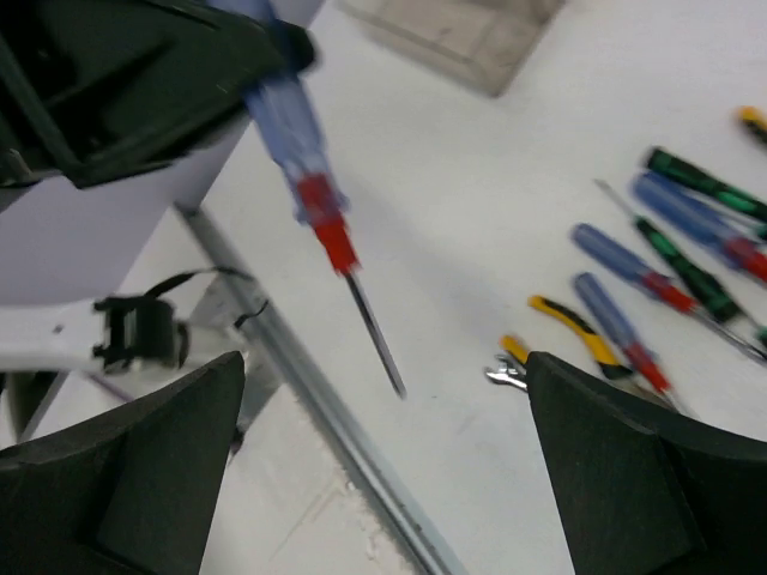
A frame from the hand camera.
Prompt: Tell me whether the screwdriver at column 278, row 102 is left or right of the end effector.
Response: left

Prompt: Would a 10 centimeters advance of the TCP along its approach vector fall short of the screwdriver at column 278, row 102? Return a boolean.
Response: false

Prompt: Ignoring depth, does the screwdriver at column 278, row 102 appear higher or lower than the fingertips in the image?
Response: higher

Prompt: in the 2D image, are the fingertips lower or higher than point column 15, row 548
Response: higher

